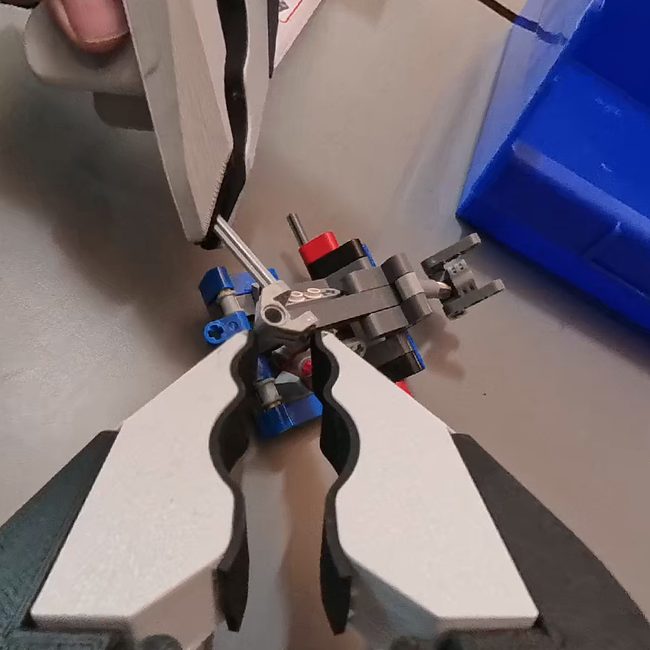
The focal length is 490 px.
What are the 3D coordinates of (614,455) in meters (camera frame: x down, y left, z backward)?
(0.062, -0.131, -0.231)

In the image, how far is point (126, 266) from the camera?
0.601 ft

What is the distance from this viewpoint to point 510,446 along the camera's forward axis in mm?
210

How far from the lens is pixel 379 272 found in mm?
181

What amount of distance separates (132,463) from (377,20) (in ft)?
1.20

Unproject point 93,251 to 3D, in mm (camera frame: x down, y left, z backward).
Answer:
(-26, 86, -181)

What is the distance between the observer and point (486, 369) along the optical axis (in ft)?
0.75

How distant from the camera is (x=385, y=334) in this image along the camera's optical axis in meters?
0.17

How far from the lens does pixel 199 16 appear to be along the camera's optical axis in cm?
13.0

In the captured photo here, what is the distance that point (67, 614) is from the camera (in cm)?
5.7

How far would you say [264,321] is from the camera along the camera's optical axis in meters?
0.14

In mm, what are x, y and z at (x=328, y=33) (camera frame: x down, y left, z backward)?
(-176, 0, -330)

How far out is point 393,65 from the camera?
34.0 centimetres
